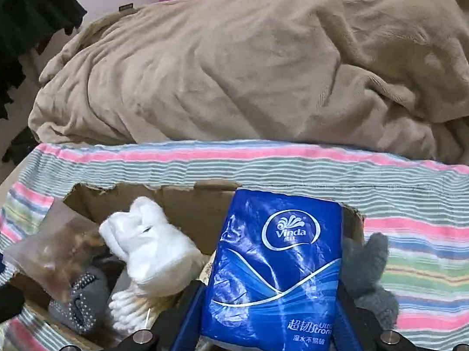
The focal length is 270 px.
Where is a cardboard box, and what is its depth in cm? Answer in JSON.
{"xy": [196, 210], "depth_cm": 18.9}
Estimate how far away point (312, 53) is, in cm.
22.9
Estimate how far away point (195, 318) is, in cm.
9.7
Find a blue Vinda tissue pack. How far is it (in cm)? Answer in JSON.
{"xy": [275, 269], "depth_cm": 10.8}
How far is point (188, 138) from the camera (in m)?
0.336
